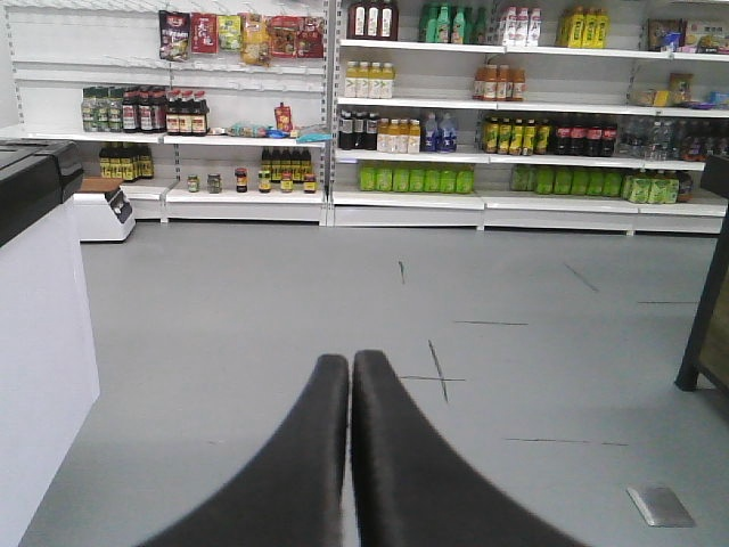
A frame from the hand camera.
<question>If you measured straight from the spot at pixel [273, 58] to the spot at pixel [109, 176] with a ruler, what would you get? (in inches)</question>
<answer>About 47.2 inches, straight-line.</answer>
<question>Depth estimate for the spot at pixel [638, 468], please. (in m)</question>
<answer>Maybe 1.495 metres.</answer>
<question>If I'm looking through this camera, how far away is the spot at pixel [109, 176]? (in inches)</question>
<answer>Somewhere near 132.8 inches.</answer>
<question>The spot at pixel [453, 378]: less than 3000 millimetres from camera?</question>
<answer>yes</answer>
